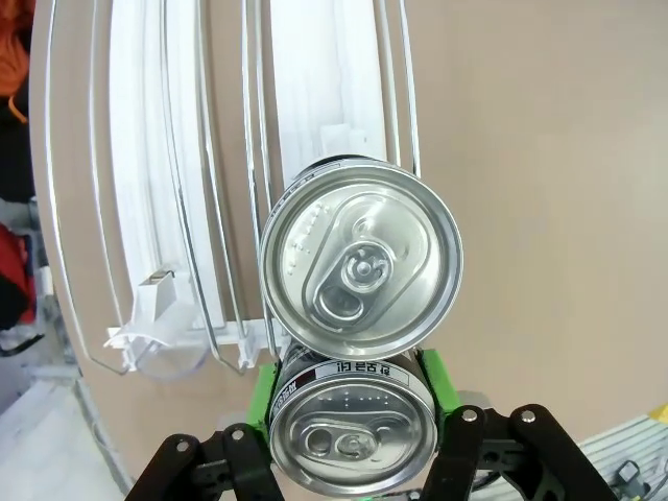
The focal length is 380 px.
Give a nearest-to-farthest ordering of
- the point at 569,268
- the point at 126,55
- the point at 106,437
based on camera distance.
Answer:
1. the point at 126,55
2. the point at 569,268
3. the point at 106,437

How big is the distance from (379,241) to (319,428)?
57 millimetres

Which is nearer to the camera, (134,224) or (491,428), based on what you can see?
(491,428)

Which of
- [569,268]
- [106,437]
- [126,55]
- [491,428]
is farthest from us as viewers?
[106,437]

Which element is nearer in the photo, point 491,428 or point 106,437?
point 491,428

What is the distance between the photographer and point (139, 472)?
29.4 centimetres

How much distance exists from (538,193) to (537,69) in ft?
0.300

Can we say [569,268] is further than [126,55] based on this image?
Yes

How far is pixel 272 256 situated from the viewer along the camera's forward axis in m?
0.100

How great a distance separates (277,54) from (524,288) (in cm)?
23.8

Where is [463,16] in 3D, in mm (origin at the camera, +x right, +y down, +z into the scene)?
(88, -165, 213)

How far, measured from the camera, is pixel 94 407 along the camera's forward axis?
50.79 inches

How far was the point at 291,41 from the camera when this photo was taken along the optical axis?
0.697 ft

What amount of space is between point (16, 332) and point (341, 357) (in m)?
1.592

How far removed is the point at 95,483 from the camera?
117.2 cm

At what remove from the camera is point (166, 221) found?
235mm

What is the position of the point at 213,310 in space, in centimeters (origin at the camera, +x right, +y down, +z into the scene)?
(-8.3, 3.7, 24.9)

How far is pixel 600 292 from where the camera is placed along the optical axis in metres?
0.263

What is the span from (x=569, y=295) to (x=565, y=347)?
4.7 centimetres

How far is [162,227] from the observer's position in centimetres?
23.6

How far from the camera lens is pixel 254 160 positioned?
0.760ft

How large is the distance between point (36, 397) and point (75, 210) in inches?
60.55

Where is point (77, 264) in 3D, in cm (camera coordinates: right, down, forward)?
(-19.7, 0.6, 24.5)
